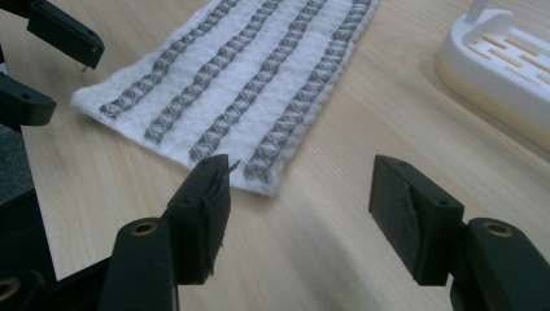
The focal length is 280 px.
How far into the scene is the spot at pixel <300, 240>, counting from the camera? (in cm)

Around 13.5 cm

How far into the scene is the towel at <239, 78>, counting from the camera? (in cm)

Around 18.9 cm

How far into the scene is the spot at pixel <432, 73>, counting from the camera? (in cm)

Around 19.1 cm

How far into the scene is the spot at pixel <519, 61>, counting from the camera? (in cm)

Around 17.7 cm

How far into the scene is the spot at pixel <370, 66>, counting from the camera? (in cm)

Around 19.6 cm

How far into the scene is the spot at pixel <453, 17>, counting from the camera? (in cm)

Around 22.4 cm

